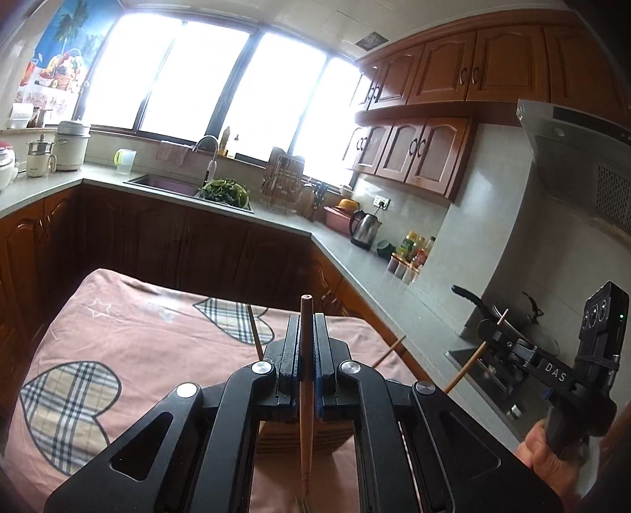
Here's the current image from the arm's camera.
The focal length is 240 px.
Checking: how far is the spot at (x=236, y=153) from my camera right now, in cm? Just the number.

175.2

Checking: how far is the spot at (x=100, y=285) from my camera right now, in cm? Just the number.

41.0

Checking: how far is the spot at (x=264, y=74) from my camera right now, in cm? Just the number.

157.8

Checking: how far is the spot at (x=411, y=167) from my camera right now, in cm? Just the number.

112.9

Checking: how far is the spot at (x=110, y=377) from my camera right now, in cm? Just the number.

25.5

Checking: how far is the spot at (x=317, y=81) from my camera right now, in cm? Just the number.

169.8

